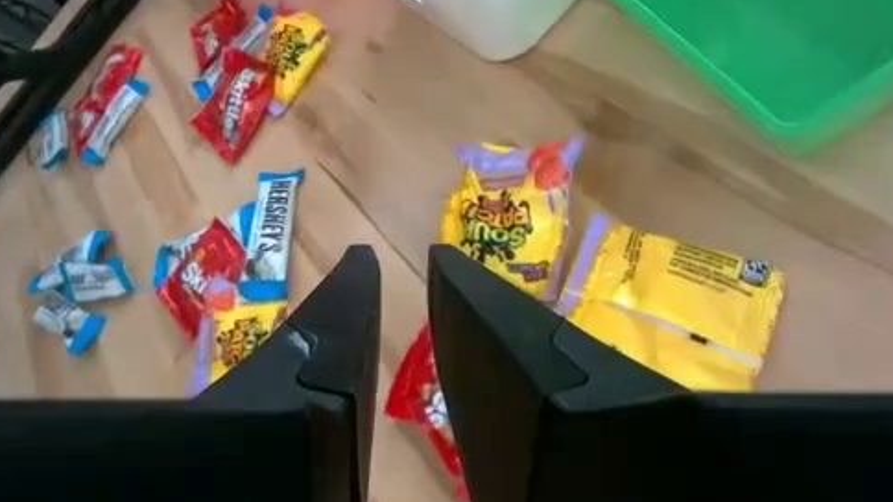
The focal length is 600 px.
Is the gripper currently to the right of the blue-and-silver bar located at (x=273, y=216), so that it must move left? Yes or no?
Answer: Yes.
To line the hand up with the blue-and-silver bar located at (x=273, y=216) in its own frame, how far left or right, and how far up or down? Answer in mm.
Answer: Left by 62 millimetres, then down by 95 millimetres.
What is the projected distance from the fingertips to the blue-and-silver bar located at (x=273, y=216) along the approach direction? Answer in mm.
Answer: 234 millimetres.
